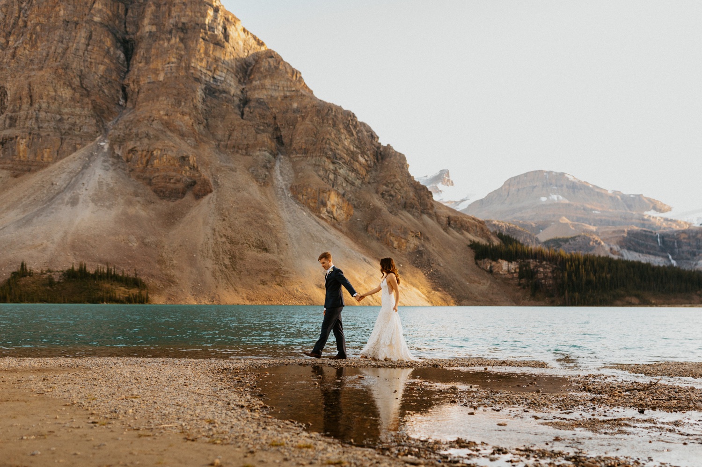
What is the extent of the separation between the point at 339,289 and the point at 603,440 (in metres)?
10.8

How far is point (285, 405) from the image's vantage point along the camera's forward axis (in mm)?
10133

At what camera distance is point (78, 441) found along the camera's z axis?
23.5 ft

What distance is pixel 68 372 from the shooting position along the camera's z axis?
14.6m

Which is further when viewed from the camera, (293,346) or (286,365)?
(293,346)

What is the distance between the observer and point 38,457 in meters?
6.41

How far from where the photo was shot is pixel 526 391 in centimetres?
1245

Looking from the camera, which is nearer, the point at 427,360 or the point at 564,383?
the point at 564,383

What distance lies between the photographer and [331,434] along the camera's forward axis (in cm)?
794

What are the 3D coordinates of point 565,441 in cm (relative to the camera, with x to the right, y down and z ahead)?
(338, 329, 788)

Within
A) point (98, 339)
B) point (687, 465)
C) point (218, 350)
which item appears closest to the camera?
point (687, 465)

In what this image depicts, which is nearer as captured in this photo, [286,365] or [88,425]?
[88,425]

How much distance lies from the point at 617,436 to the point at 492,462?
293 cm

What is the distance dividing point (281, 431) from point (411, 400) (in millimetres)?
3733

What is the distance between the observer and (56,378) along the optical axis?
1330 cm

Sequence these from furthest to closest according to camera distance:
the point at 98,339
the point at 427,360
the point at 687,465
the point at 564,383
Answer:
the point at 98,339 > the point at 427,360 > the point at 564,383 > the point at 687,465

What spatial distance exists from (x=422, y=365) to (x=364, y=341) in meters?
11.6

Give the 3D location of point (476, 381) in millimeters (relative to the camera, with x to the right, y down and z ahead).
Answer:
(3501, 4133, 13930)

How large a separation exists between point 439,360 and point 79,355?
1446cm

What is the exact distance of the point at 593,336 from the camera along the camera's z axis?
124ft

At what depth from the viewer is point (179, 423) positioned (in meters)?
8.30

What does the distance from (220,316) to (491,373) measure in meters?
42.7

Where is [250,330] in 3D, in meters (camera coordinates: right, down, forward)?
(-7.24, 6.95, 35.88)
